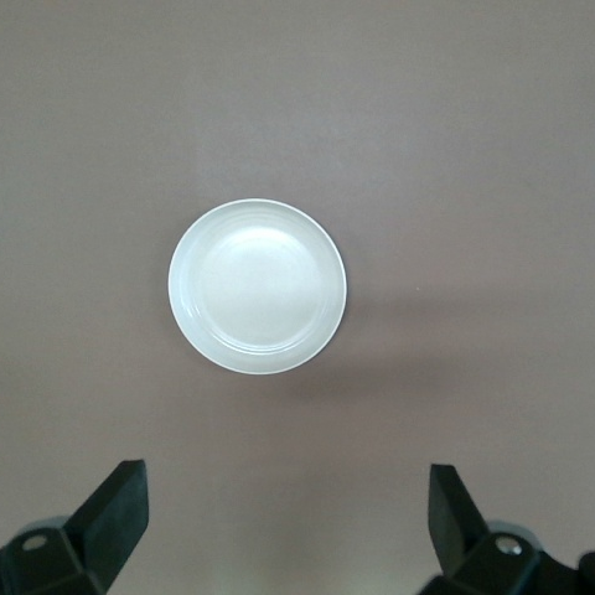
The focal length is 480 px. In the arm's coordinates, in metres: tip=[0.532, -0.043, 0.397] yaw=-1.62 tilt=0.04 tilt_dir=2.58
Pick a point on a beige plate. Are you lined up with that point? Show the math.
Beige plate: at (258, 286)
Spot straight below the gripper: (317, 300)
Offset right in the image ≈ -0.068 m
Offset up in the image ≈ 0.017 m
Image right, in the arm's axes = (cos(yaw), sin(yaw)) = (cos(-1.62), sin(-1.62)) = (-0.049, -0.999)
Image up, in the arm's axes = (-sin(yaw), cos(yaw)) = (0.999, -0.049)
Move = offset right · image right + offset up · image up = -0.068 · (-0.049, -0.999) + 0.017 · (0.999, -0.049) = (0.020, 0.067) m
New position = tip + move = (0.532, -0.043) + (0.020, 0.067) = (0.552, 0.024) m
Length of the move = √(0.020² + 0.067²) = 0.070 m
Lined up (within 0.02 m)? 0.070 ≥ 0.02, so no
